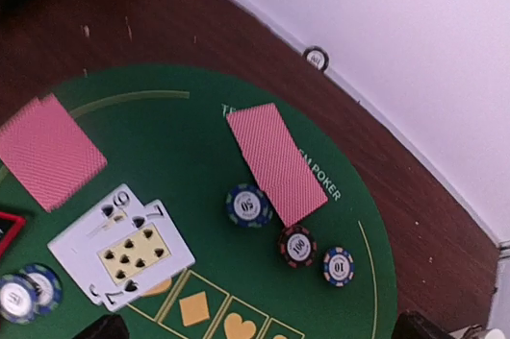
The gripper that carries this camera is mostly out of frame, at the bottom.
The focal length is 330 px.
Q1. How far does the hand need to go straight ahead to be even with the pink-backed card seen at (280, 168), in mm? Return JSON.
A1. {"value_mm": 246}

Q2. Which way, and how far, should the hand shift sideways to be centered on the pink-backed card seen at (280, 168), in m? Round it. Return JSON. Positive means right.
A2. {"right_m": 0.02}

